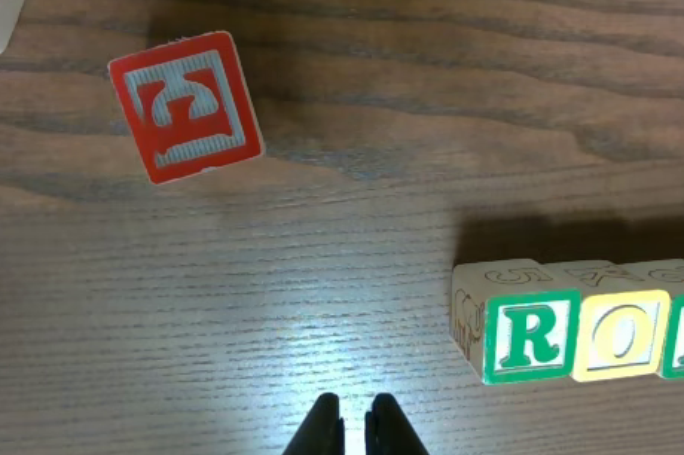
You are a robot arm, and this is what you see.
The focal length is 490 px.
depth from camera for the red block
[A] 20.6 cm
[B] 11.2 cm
[B]
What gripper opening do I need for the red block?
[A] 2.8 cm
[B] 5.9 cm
[A]
